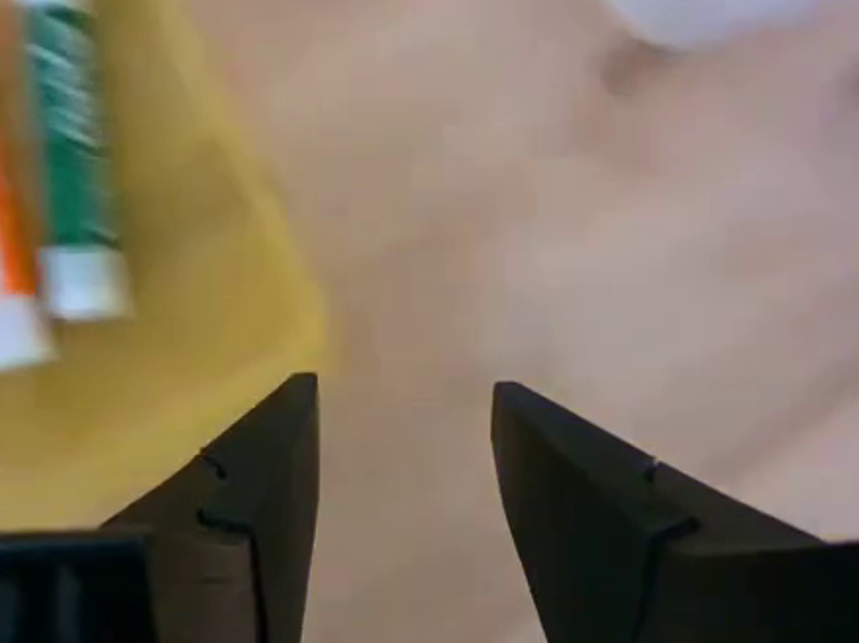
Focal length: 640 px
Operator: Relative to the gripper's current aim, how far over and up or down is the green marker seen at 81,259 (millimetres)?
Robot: left by 78, then up by 10
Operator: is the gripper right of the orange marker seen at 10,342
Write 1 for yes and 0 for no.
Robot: 1
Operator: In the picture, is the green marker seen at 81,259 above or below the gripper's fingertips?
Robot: above
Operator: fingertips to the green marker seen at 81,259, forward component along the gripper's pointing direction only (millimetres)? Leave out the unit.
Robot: 55
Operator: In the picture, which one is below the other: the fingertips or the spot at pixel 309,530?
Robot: the spot at pixel 309,530
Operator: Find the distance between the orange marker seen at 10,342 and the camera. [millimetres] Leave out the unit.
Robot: 152
